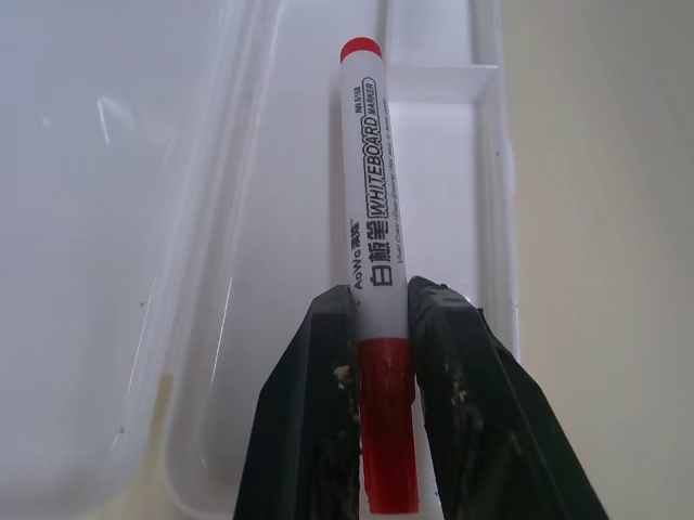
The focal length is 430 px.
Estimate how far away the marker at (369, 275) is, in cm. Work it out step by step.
True size ≈ 1.2 cm
Endpoints: (350, 277), (404, 273)
Size in pixels = √((404 − 350)² + (277 − 273)²) = 54 px
Depth = focal length × true size ÷ size in pixels = 430 × 1.2 ÷ 54 = 9.6 cm
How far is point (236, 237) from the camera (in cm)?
13.8
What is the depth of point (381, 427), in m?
0.084
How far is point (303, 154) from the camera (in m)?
0.147
